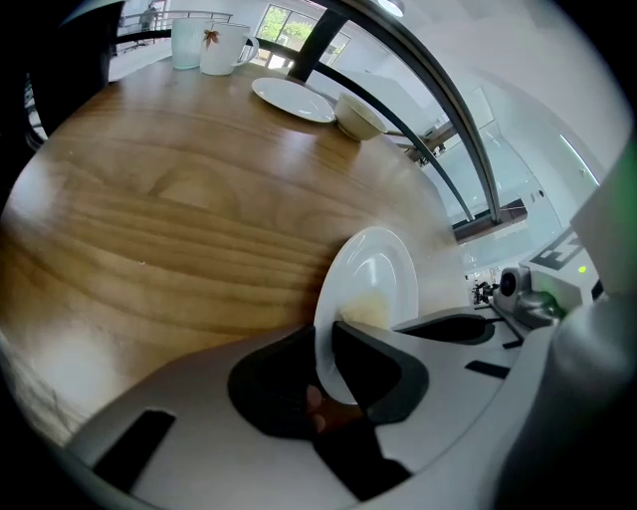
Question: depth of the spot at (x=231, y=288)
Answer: roughly 0.089 m

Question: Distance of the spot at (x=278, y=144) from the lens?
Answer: roughly 0.144 m

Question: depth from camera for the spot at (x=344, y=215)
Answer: roughly 0.162 m

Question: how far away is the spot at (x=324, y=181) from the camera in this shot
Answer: roughly 0.162 m

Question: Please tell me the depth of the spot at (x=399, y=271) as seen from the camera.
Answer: roughly 0.159 m

